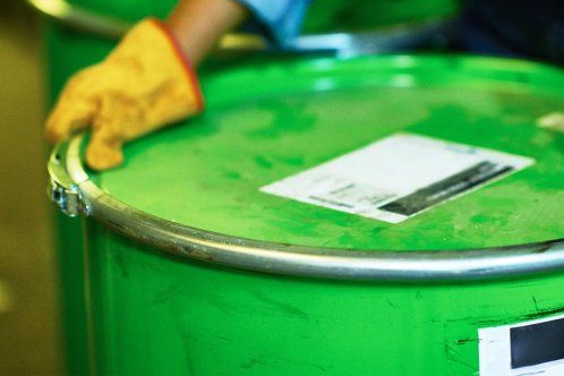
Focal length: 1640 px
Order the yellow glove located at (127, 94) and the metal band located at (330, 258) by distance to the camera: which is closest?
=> The metal band.
